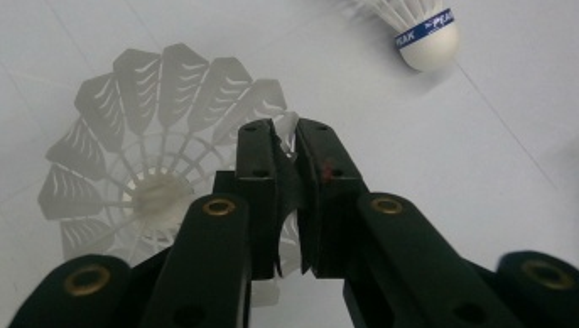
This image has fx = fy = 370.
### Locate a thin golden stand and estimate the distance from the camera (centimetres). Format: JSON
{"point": null, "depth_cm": null}

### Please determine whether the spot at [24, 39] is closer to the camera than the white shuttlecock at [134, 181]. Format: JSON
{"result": false}

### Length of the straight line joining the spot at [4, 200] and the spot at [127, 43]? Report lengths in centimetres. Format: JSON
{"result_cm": 8.5}

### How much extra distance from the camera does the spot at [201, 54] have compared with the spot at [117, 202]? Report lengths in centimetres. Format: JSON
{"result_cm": 4.2}

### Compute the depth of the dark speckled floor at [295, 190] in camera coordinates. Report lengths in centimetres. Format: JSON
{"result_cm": null}

